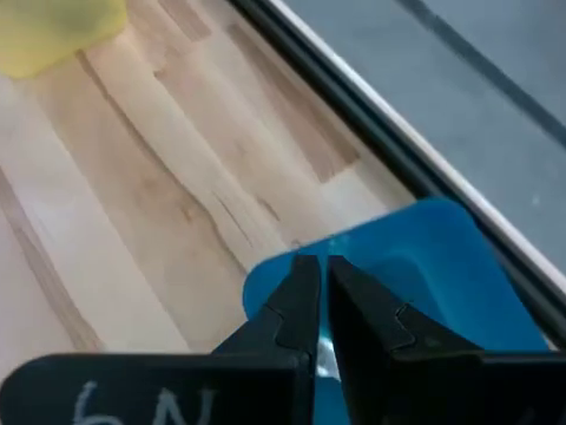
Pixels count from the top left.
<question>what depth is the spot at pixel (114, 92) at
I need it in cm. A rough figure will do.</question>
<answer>about 31 cm</answer>
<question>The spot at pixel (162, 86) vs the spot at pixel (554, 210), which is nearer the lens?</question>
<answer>the spot at pixel (162, 86)</answer>
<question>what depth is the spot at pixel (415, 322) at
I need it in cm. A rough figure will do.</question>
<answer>about 7 cm</answer>
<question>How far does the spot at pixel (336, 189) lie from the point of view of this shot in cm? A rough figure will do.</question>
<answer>about 28 cm</answer>
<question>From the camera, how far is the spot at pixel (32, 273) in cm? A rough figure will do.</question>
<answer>about 25 cm</answer>
